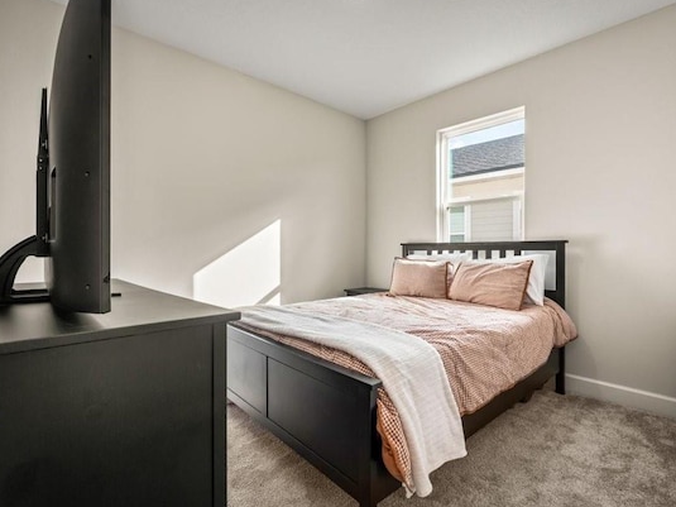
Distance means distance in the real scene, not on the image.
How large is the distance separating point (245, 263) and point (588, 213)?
9.32 feet

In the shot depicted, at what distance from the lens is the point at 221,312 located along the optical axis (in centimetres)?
82

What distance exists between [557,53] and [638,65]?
571mm

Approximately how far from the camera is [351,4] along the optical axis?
2.28 m

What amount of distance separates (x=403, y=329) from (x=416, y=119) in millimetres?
2671

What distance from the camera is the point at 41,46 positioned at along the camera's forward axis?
2283 millimetres

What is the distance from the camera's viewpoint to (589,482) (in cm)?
155

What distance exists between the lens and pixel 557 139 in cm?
269

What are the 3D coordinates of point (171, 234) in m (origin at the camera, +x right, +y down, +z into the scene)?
(-1.30, -0.15, 2.81)

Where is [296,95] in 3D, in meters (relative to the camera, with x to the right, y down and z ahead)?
(-0.42, -1.63, 3.63)

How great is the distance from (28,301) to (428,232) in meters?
3.19

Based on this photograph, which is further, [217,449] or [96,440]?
[217,449]

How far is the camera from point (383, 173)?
4120 millimetres

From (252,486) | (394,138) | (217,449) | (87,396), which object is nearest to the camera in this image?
(87,396)

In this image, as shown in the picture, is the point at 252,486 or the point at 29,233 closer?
the point at 252,486

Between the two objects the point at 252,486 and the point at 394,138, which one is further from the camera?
the point at 394,138

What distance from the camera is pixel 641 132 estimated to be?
230 cm

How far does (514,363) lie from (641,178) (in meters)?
1.62

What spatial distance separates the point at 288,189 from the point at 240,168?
0.54 metres

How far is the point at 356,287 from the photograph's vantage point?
423 cm

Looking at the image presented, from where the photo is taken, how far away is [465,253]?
10.5ft

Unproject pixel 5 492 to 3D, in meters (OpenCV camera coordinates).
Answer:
(-0.52, 0.38, 0.58)

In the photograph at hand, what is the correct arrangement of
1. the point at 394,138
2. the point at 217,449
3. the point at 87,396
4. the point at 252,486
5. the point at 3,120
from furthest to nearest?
the point at 394,138, the point at 3,120, the point at 252,486, the point at 217,449, the point at 87,396
